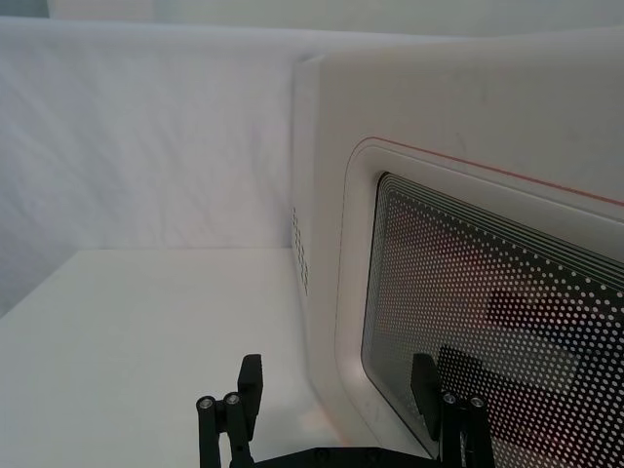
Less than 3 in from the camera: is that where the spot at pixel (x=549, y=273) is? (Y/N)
N

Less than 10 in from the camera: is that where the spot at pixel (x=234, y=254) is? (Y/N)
N

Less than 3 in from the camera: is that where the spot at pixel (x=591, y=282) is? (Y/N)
N

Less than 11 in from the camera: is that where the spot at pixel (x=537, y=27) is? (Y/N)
N

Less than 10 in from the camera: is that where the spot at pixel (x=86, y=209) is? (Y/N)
N

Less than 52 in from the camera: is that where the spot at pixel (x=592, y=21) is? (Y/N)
Y

